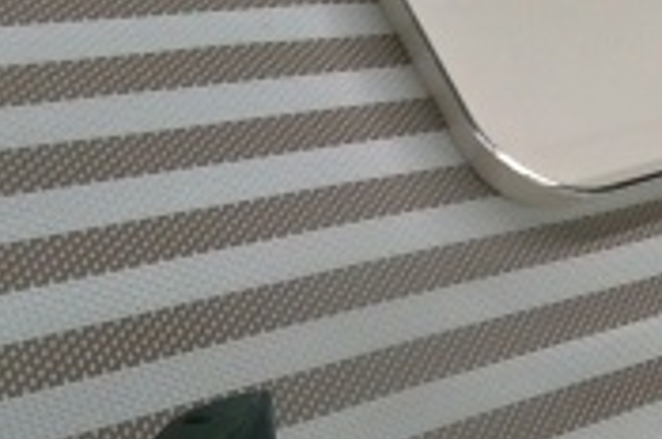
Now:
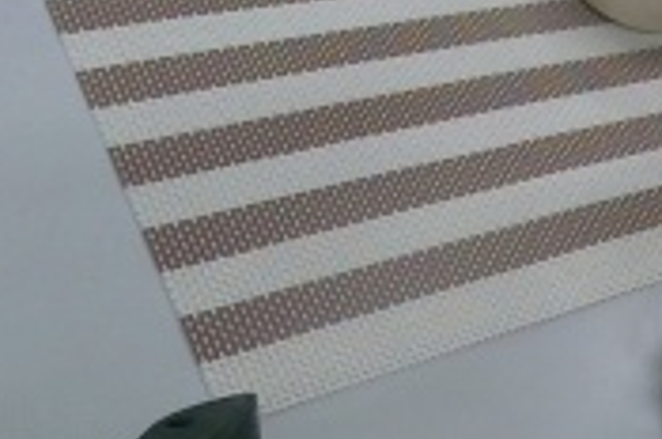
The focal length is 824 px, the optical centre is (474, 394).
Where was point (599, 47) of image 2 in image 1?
[484, 226]
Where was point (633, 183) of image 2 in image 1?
[505, 394]
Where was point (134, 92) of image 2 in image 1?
out of view
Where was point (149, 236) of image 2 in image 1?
out of view
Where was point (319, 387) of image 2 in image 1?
out of view
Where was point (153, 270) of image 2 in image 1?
out of view
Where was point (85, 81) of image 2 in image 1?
out of view
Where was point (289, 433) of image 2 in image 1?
out of view
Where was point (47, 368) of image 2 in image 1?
out of view
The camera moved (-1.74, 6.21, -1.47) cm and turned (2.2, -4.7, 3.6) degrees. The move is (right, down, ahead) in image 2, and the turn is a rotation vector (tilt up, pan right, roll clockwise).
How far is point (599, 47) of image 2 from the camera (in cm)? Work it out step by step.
Same point in image 1: (484, 226)
Lens distortion: small
With the camera's turn undone = (484, 226) rotated by (-2.2, 4.7, -3.6) degrees = (542, 256)
Parallax in y = 256 - 47 = 209 px
Pixels from centre = 256 - 394 = -138 px
Depth = (focal length * move down - pixels from centre * move ahead) / parallax = (824 * 6.21 - (-138) * (-1.47)) / 209 = (5117.04 - 202.86) / 209 = 4914.18 / 209 = 23.5 cm
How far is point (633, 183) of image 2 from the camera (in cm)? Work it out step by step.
Same point in image 1: (505, 394)
Lens distortion: small
With the camera's turn undone = (505, 394) rotated by (-2.2, 4.7, -3.6) degrees = (574, 422)
Parallax in y = 422 - 183 = 239 px
Pixels from centre = 422 - 394 = 28 px
Depth = (focal length * move down - pixels from centre * move ahead) / parallax = (824 * 6.21 - 28 * (-1.47)) / 239 = (5117.04 - (-41.16)) / 239 = 5158.2 / 239 = 21.6 cm
